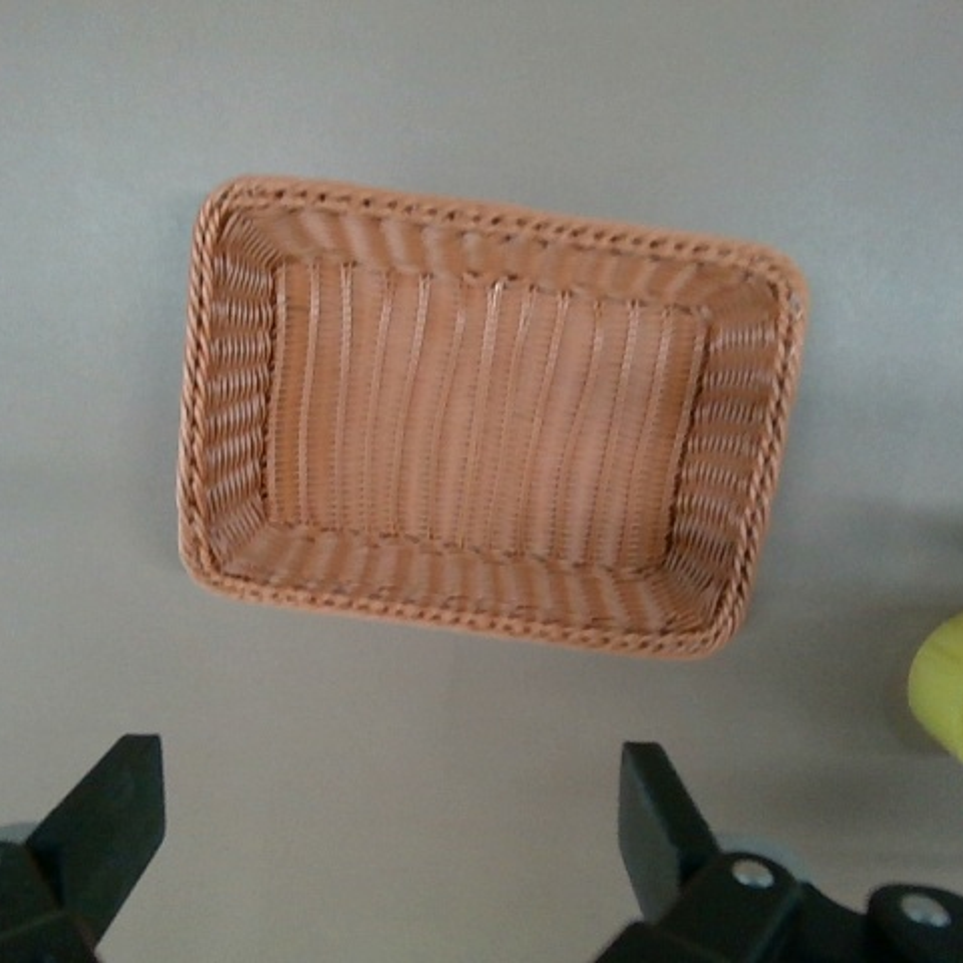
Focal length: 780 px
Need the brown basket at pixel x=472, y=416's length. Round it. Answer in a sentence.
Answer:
I'd guess 35 cm.
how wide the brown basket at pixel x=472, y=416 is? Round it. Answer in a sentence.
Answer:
My estimate is 25 cm.
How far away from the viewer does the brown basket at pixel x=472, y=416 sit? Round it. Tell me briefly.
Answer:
Around 51 cm.
